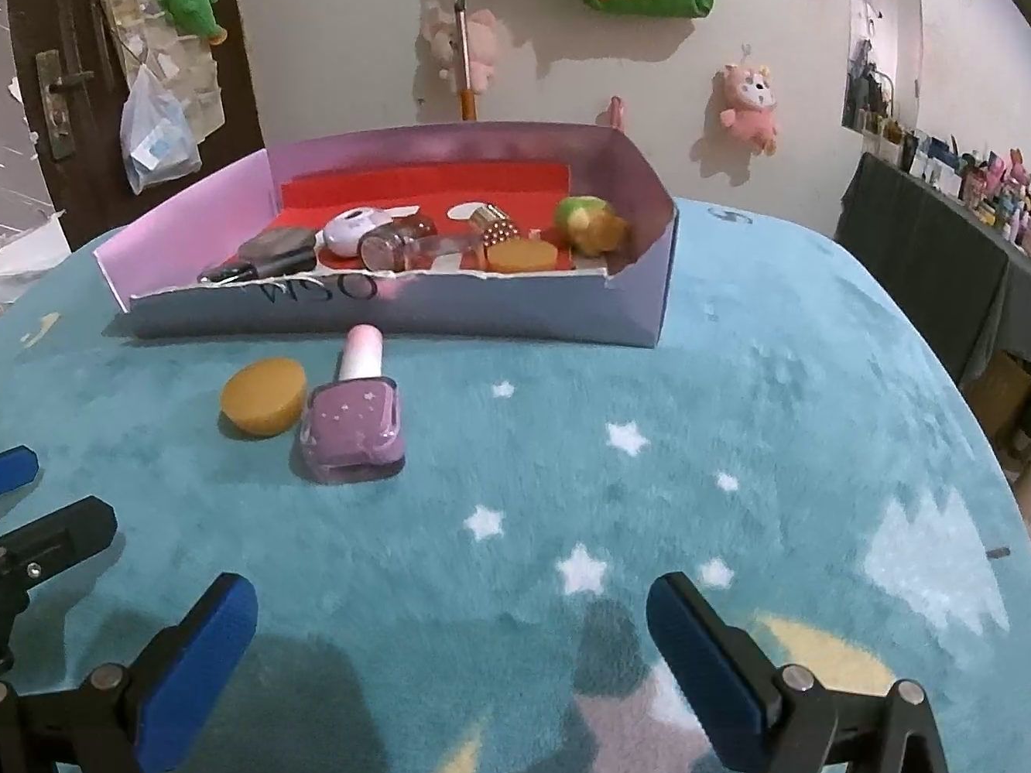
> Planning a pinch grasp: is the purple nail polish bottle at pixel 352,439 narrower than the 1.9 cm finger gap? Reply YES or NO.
NO
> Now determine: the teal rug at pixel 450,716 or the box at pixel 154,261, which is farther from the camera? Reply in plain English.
Checking the teal rug at pixel 450,716 against the box at pixel 154,261, the farther from the camera turns out to be the box.
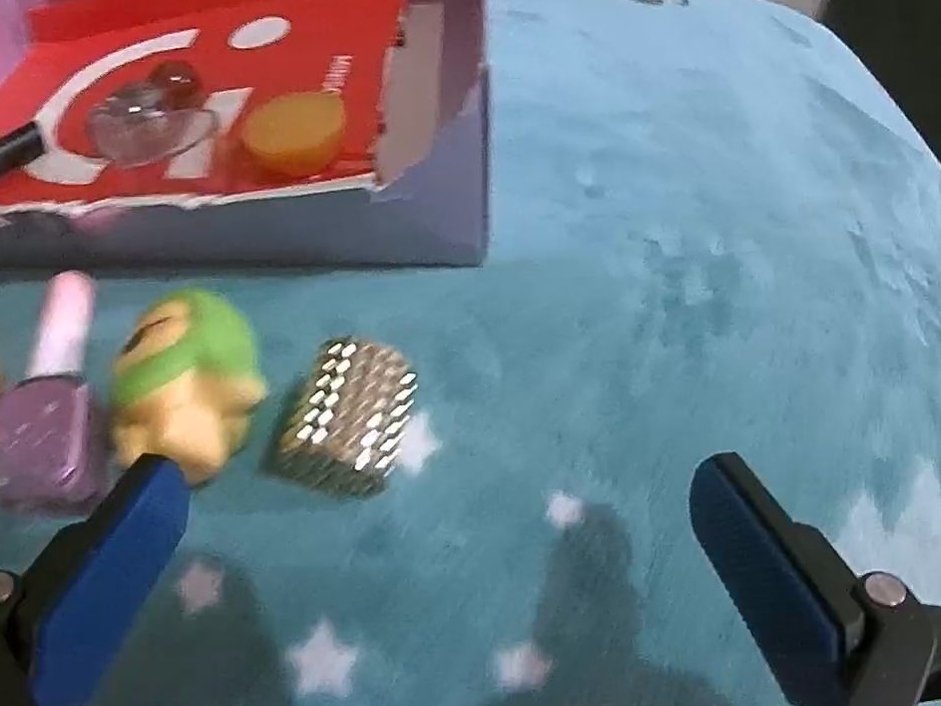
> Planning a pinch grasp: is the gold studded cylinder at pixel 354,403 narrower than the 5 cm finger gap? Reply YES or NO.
YES
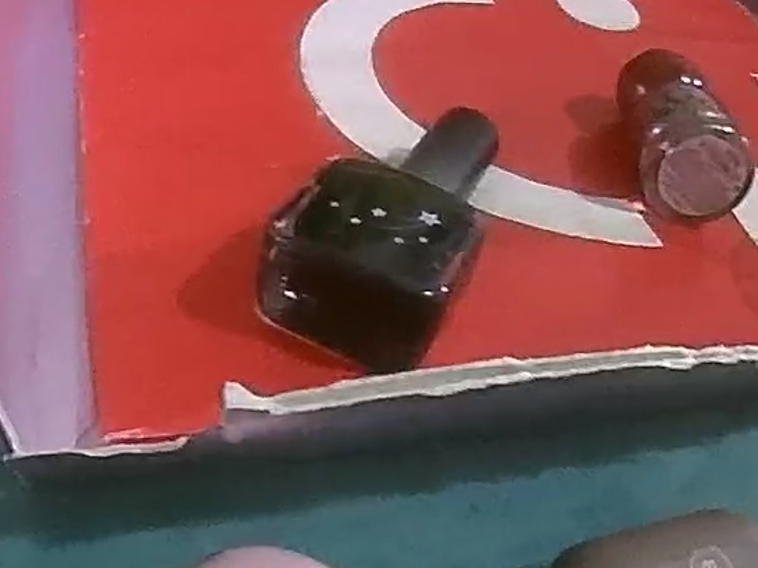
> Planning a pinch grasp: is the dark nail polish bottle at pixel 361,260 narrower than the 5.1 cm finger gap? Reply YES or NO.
YES
